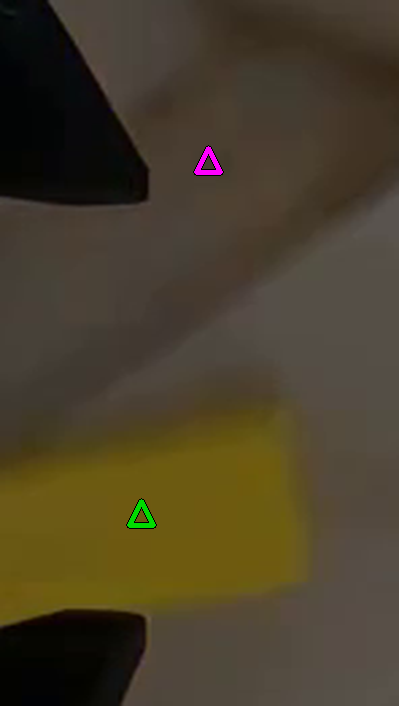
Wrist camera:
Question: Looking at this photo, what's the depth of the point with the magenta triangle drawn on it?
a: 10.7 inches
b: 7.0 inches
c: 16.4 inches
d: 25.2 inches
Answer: b: 7.0 inches

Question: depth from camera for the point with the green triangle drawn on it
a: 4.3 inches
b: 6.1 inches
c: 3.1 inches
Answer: b: 6.1 inches

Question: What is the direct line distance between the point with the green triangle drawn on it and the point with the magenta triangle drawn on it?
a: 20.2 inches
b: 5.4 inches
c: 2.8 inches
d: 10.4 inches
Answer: c: 2.8 inches

